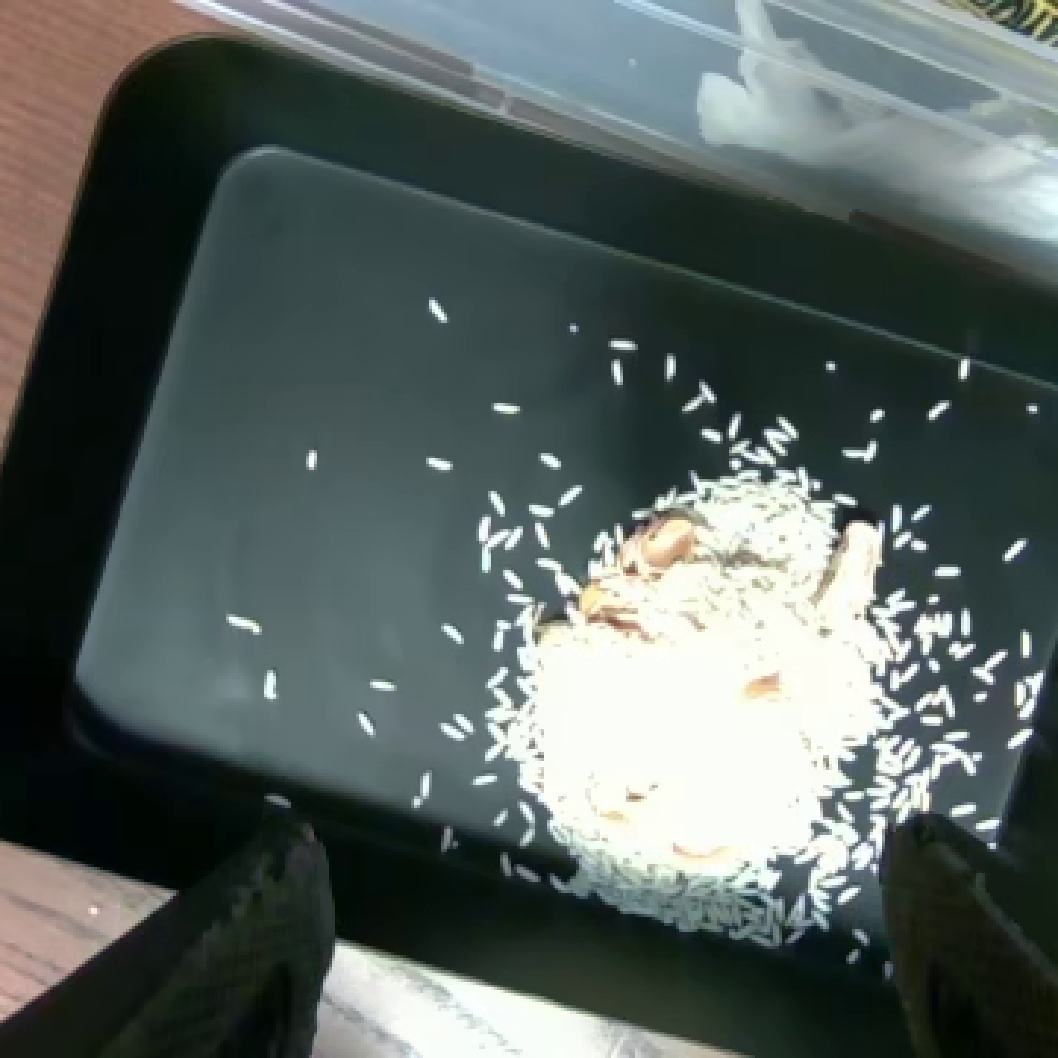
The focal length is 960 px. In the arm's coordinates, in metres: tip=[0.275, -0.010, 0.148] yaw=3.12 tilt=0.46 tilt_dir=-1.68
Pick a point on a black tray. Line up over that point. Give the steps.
Black tray: pixel (301, 195)
Spot straight below the gripper: (568, 664)
Gap right in the image ≈ -0.071 m
Gap up in the image ≈ 0.121 m
Image right, in the arm's axes = (cos(yaw), sin(yaw)) = (cos(3.12), sin(3.12)) = (-1.000, 0.022)
Image up, in the arm's axes = (-sin(yaw), cos(yaw)) = (-0.022, -1.000)
Move = gap right × image right + gap up × image up = -0.071 × (-1.000, 0.022) + 0.121 × (-0.022, -1.000) = (0.068, -0.123) m
Target = tip + move = (0.275, -0.010) + (0.068, -0.123) = (0.343, -0.133) m
Distance to move = √(0.068² + (-0.123)²) = 0.141 m
Lined up before the move (within 0.02 m)? 0.141 ≥ 0.02, so no
